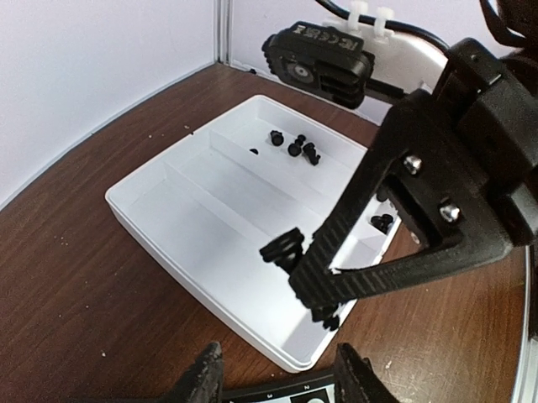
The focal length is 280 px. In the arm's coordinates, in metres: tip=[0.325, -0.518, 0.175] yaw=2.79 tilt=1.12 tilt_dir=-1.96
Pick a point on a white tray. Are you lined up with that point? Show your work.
White tray: at (208, 201)
Going straight down, the gripper lands at: (262, 385)
Gap right in the image: about -0.071 m
Gap up in the image: about 0.192 m
Image right, in the arm's axes = (cos(yaw), sin(yaw)) = (cos(2.79), sin(2.79)) = (-0.939, 0.344)
Image up, in the arm's axes = (-sin(yaw), cos(yaw)) = (-0.344, -0.939)
Move = gap right * image right + gap up * image up = -0.071 * (-0.939, 0.344) + 0.192 * (-0.344, -0.939) = (0.001, -0.205) m
Goal = tip + move = (0.325, -0.518) + (0.001, -0.205) = (0.326, -0.723) m
Length of the move = sqrt(0.001^2 + (-0.205)^2) = 0.205 m
Lined up (within 0.02 m)? 0.205 >= 0.02, so no
